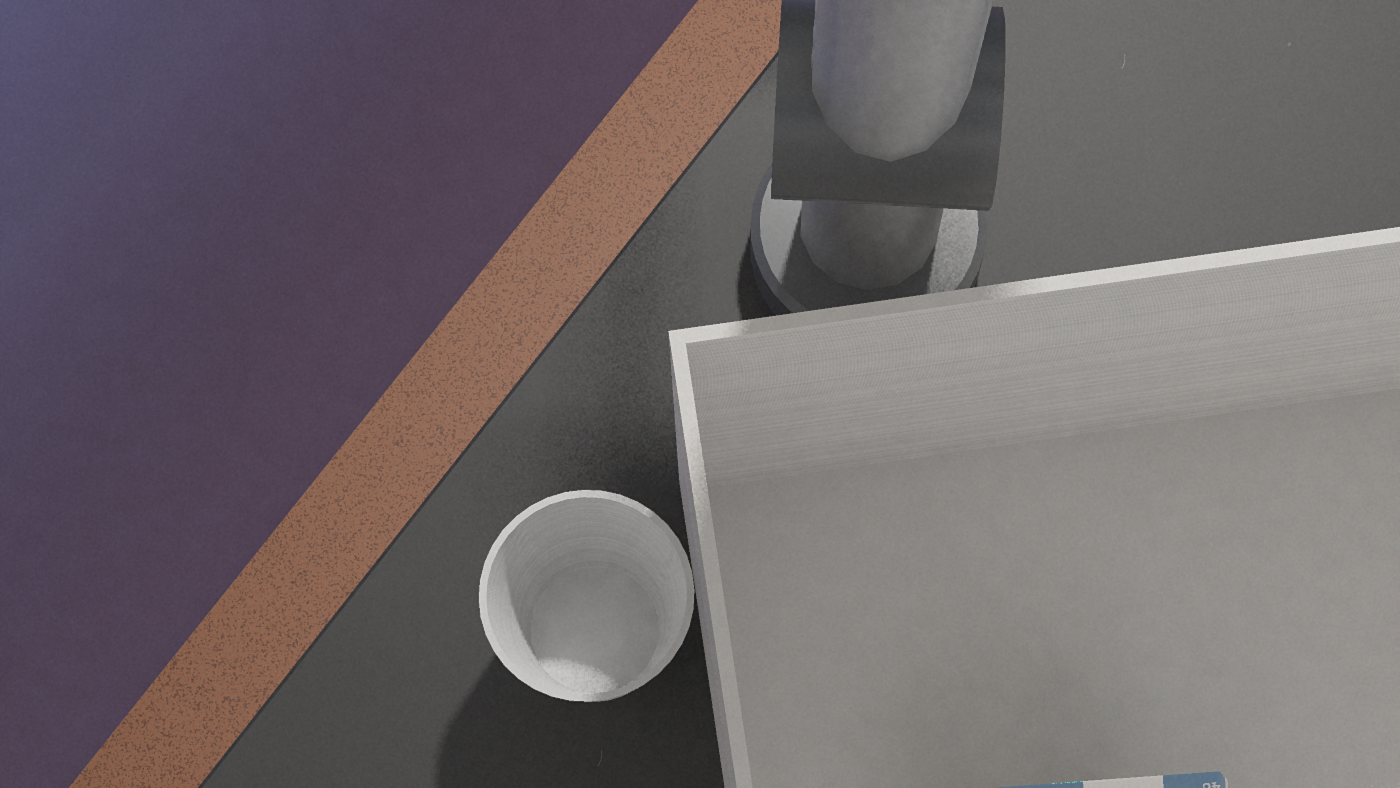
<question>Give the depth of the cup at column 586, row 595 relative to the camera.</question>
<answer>The cup at column 586, row 595 is at a depth of 1204 mm.</answer>
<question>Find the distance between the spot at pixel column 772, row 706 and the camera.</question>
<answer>The distance from the camera to the spot at pixel column 772, row 706 is 1191 mm.</answer>
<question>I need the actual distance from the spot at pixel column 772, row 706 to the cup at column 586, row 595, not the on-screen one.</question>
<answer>As the crow flies, the spot at pixel column 772, row 706 to the cup at column 586, row 595 is 92 mm.</answer>
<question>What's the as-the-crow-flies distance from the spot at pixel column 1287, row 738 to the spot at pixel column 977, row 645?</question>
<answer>The actual distance between the spot at pixel column 1287, row 738 and the spot at pixel column 977, row 645 is close to 135 mm.</answer>
